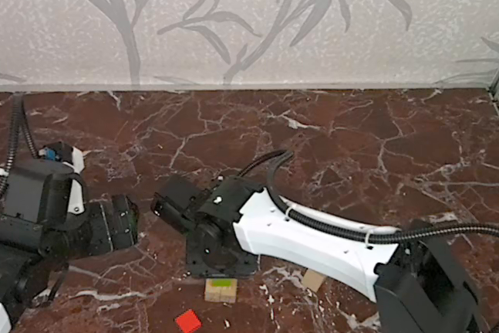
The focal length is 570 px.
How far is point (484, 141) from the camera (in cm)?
115.9
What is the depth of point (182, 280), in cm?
95.9
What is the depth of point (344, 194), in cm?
107.1
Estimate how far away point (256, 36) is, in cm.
118.5
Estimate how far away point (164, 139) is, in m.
1.161
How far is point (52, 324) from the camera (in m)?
0.908
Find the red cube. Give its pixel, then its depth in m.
(188, 321), 0.903 m
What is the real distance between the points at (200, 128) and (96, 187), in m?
0.244
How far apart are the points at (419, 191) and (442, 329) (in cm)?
57.7
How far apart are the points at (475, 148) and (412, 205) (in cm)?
20.7
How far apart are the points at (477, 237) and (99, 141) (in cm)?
73.4
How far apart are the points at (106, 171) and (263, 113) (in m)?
0.348
